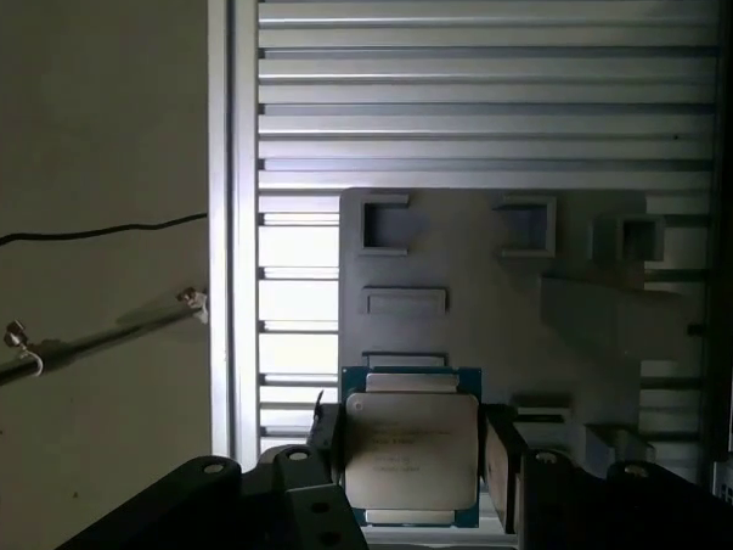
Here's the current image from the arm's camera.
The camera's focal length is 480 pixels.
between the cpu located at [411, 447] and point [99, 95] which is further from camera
point [99, 95]
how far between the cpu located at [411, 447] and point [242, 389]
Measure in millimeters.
236 millimeters
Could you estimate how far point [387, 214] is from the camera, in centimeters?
34.1 centimeters
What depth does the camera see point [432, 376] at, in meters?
0.165 meters
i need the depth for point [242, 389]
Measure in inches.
14.2 inches
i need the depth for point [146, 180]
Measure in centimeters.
119.0 centimeters
